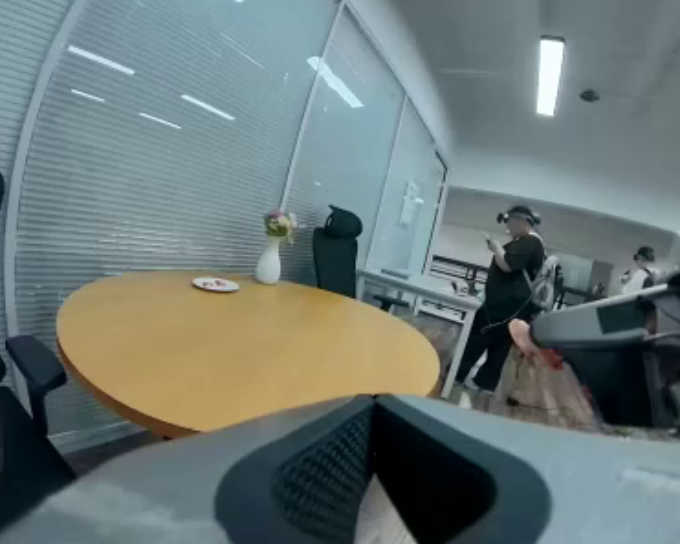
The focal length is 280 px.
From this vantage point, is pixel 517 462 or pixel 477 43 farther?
pixel 477 43

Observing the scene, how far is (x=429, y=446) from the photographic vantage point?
7.3cm

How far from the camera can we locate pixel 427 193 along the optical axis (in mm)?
3281

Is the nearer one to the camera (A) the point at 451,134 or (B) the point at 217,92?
(B) the point at 217,92

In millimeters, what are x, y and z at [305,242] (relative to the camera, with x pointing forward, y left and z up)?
(1636, 209, 173)

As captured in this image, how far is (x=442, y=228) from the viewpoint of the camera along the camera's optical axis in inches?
168.42

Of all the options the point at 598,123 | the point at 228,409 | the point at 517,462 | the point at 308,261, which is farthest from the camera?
the point at 598,123

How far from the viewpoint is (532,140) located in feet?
10.725

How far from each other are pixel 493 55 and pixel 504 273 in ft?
8.333

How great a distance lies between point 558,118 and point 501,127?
862mm

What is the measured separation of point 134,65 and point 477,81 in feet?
12.113

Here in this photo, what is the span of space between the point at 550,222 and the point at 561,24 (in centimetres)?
279.8

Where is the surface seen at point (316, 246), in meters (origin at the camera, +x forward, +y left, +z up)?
(1.433, 0.125, 0.133)

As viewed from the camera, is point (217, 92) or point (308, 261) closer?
point (217, 92)

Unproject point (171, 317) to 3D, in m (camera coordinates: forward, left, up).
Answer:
(0.550, 0.362, -0.101)

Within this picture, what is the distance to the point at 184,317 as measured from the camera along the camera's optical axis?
1.871ft

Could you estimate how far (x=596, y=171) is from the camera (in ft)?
9.300

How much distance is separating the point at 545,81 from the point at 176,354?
323.0cm

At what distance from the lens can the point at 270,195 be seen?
1341 mm

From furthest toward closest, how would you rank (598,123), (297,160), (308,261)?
(598,123), (308,261), (297,160)

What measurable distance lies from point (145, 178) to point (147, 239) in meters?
0.221

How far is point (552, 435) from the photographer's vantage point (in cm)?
6.1

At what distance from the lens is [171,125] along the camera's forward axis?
0.859 metres
